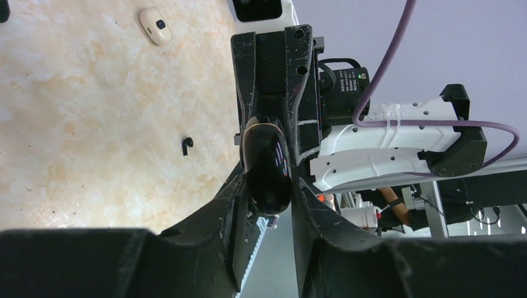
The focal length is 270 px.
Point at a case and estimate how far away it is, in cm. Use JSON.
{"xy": [267, 167], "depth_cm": 13.1}
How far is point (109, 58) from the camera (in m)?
0.34
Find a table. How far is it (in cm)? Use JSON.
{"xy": [87, 125], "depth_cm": 30.3}
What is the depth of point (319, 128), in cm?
21.9
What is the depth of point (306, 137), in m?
0.22
